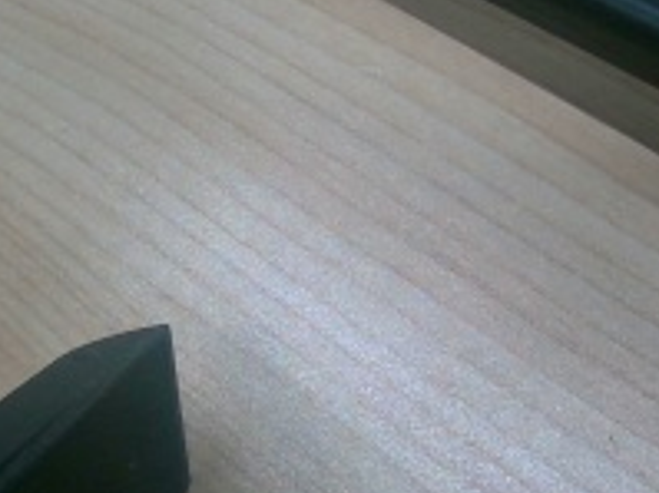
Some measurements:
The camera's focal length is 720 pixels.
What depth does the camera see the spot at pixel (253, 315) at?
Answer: Around 13.2 centimeters.
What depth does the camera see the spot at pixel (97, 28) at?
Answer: Around 18.0 centimeters.
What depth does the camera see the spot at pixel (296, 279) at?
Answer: Around 13.5 centimeters.
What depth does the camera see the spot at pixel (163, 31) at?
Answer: Around 17.6 centimeters.
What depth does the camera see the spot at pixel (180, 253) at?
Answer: Around 14.2 centimeters.
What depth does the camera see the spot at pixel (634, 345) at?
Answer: Around 11.6 centimeters.
